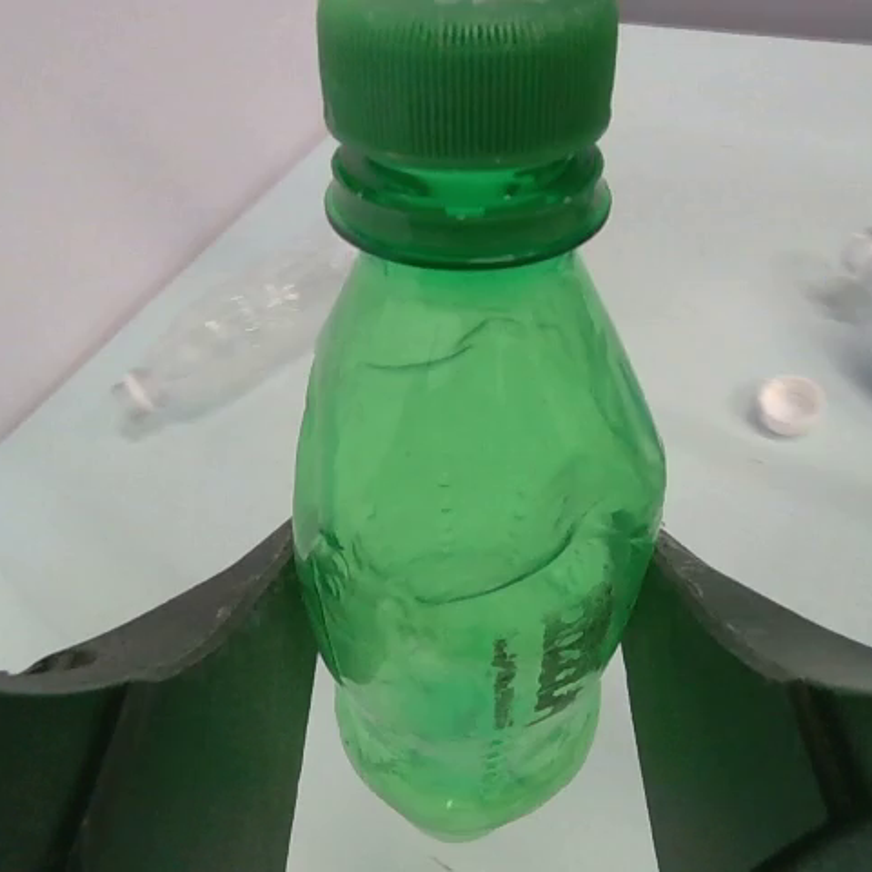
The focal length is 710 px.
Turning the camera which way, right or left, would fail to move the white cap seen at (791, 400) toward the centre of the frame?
left
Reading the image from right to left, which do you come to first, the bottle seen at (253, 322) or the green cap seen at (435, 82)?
the green cap
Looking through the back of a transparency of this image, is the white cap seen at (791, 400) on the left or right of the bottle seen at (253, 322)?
left
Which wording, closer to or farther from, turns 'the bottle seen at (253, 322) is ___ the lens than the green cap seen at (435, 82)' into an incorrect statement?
closer to
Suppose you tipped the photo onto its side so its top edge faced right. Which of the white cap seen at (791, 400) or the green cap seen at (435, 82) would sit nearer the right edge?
the green cap
